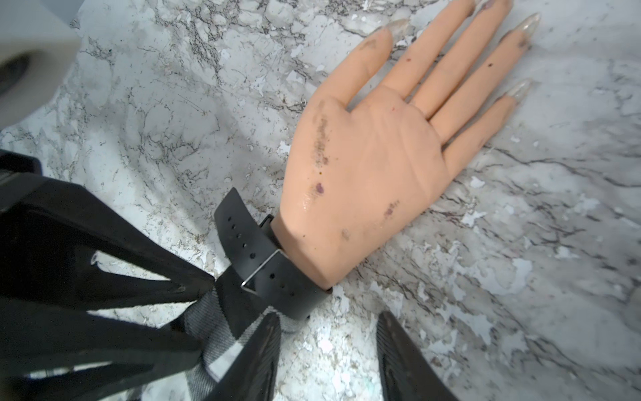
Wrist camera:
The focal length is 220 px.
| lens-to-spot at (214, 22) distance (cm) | 24.2 |
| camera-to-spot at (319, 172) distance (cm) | 11.3 |
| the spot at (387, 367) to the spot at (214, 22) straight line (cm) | 31.7 |
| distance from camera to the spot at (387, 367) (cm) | 8.5 |
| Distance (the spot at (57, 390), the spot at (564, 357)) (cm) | 21.4 |
